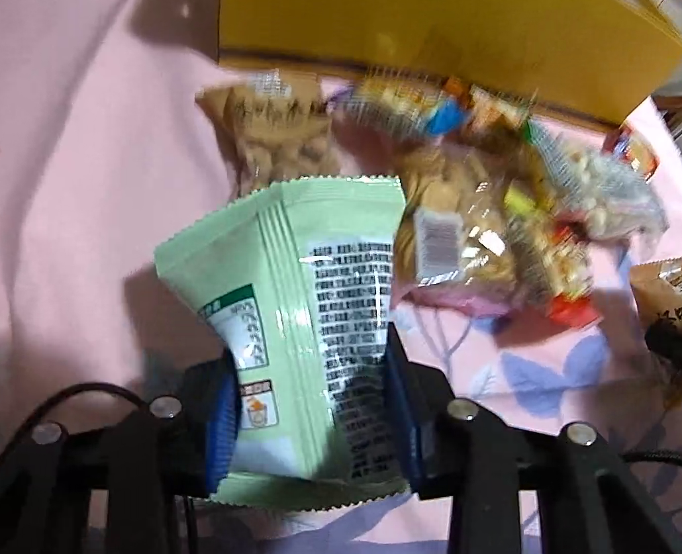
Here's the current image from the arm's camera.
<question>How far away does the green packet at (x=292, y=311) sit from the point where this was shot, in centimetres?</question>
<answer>9.9 cm, roughly.</answer>
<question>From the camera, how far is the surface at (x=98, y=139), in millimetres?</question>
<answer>The camera is 167 mm from the surface at (x=98, y=139).</answer>
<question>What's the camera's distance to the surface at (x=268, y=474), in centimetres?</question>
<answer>I'd say 9.4 cm.</answer>
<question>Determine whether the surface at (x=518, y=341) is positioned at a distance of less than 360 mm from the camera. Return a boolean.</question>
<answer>true</answer>
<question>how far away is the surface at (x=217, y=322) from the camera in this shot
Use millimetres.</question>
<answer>The depth is 98 mm.</answer>
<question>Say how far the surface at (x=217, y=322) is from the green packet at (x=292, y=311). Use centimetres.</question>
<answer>The distance is about 1.9 cm.</answer>
